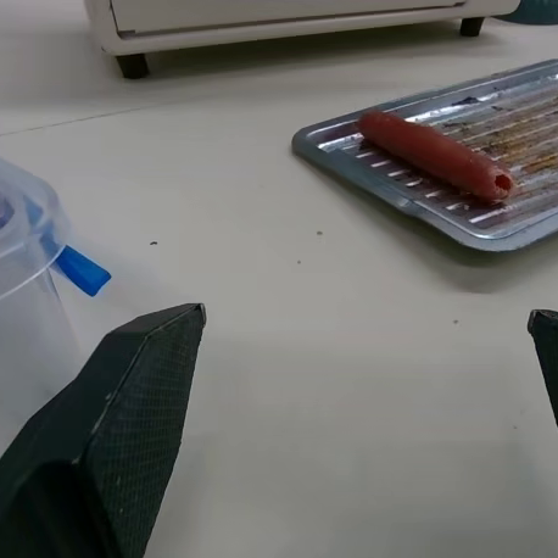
grip width for the sausage at pixel <423, 146> ... 0.02 m
